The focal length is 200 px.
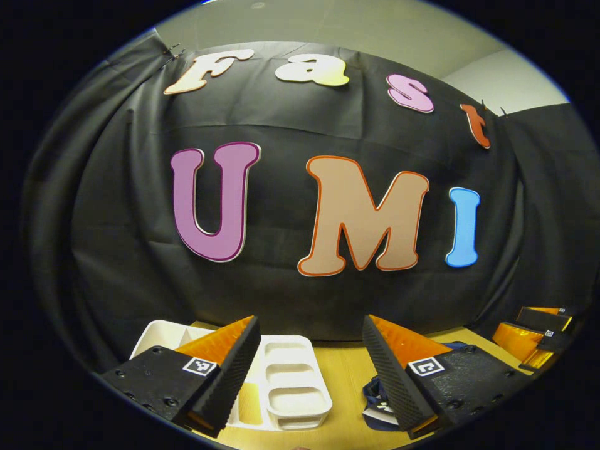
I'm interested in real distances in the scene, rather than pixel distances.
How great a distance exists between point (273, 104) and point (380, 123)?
257mm

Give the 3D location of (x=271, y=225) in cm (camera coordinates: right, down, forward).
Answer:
(-6.1, 0.2, 43.1)

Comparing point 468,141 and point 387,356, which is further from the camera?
point 468,141

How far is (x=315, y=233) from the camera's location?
434mm

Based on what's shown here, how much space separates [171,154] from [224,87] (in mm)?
240

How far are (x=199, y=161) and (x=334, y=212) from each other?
0.339 metres

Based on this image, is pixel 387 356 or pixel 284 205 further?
pixel 284 205

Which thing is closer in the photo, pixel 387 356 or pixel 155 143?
pixel 387 356

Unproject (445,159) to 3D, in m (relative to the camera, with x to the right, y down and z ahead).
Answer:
(0.400, -0.211, 0.423)

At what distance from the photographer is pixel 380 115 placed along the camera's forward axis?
0.394 metres

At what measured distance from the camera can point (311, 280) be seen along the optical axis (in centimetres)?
45.7

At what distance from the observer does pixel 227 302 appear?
0.453m

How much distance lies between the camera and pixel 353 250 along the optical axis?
0.451 metres

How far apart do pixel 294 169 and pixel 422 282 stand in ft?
1.614

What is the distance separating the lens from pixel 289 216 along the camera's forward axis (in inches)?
16.98

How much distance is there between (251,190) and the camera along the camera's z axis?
0.412 metres

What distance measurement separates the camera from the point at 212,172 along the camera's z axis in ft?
1.351

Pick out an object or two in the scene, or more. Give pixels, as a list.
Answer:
- schoolbag (373, 394)
- white divided bookshelf (289, 381)
